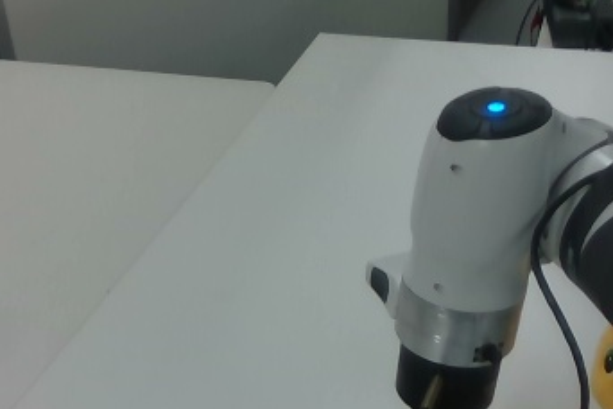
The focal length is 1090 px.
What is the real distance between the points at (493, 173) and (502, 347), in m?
0.140
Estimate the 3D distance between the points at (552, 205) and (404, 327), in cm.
13.1
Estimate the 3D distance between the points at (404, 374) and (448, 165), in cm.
17.7
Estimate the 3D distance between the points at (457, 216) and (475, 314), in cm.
7.5
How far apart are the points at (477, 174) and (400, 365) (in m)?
0.178
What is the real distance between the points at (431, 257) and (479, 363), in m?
0.087
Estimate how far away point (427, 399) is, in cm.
78.9
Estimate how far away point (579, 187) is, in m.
0.707
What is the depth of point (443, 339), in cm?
74.8
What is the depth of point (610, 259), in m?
0.672
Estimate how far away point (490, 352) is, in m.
0.749
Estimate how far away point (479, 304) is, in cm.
72.8
